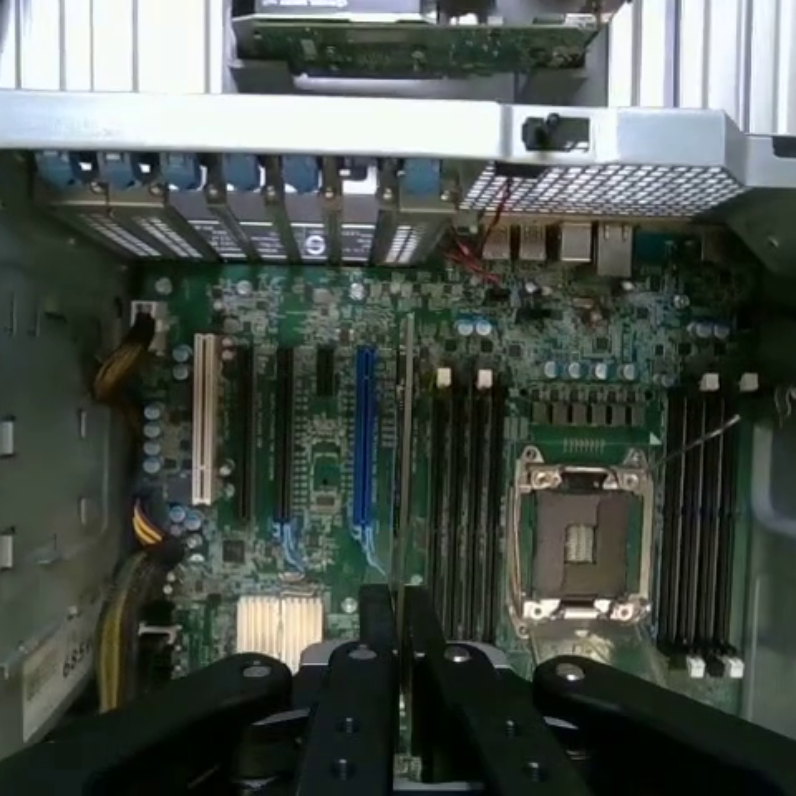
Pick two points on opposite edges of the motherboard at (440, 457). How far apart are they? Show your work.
True size ≈ 31.7 cm
Opposite edges: (140, 445), (745, 470)
Size in pixels = sqrt((745 - 140)^2 + (470 - 445)^2) = 606 px
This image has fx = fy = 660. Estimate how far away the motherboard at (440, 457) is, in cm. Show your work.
Distance = focal length * true size / size in pixels = 660 * 31.7 / 606 = 34.5 cm
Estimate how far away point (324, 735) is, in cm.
8.2
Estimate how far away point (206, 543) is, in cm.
34.4
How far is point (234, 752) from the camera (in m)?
0.094
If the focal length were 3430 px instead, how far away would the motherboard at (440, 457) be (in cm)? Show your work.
Distance = focal length * true size / size in pixels = 3430 * 31.7 / 606 = 179.4 cm
